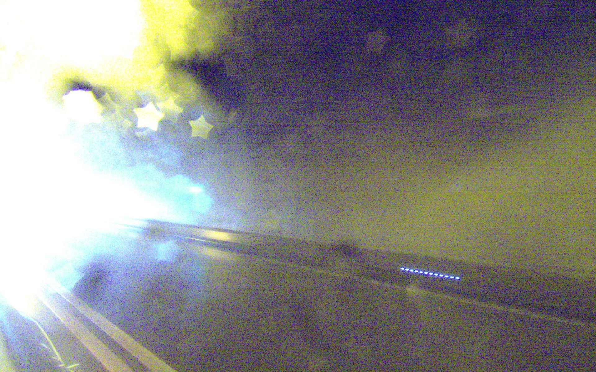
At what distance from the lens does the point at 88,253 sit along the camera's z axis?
294 inches

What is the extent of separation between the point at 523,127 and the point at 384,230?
298 centimetres

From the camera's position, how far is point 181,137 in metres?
12.0

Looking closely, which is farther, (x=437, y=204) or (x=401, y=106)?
(x=401, y=106)

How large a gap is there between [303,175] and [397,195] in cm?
261

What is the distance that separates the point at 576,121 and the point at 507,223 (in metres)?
1.77

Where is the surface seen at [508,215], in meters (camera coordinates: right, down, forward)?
(3.59, 0.50, 5.17)

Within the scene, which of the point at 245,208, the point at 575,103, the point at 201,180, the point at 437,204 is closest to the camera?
the point at 575,103

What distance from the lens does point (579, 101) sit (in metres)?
4.60

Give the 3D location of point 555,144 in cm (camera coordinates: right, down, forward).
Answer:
(408, -61, 482)

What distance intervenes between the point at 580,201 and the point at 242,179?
7.91 m

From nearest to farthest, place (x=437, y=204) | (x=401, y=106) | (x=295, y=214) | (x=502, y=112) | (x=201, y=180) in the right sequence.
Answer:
1. (x=502, y=112)
2. (x=437, y=204)
3. (x=401, y=106)
4. (x=295, y=214)
5. (x=201, y=180)

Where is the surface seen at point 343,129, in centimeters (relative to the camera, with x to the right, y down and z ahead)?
(118, -128, 729)

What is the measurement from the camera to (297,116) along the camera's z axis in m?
8.13

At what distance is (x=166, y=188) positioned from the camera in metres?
13.2

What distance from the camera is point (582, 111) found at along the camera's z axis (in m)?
4.60

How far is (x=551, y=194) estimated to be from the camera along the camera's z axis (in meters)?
4.82

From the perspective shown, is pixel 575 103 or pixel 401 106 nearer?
pixel 575 103

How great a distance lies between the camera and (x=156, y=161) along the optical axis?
1368cm

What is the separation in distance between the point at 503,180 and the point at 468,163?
2.00 feet

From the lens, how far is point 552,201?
4.81 metres

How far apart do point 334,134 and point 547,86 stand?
3.99m

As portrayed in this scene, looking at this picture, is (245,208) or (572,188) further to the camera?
(245,208)
